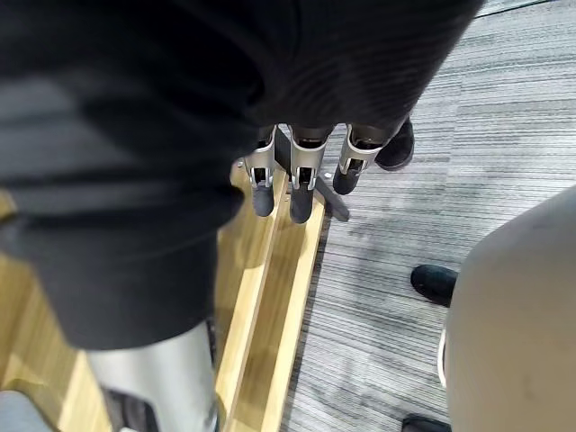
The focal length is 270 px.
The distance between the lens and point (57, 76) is three centimetres.
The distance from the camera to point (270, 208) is sixteen centimetres.
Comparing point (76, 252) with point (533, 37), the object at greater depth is point (533, 37).
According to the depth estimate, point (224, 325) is thirty-six centimetres from the camera.
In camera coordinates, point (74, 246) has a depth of four centimetres.
